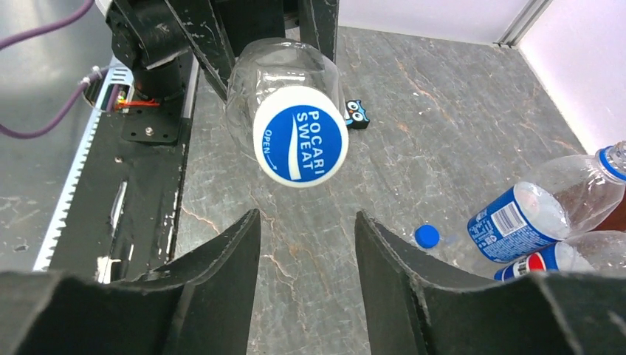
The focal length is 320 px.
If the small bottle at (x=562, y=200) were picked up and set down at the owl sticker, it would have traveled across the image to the left.
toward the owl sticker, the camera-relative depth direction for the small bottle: farther
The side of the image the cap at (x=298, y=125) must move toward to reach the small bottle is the right.
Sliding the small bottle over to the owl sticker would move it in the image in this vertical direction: up.
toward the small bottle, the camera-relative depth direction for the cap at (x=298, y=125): farther
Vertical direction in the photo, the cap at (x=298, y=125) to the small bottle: down.
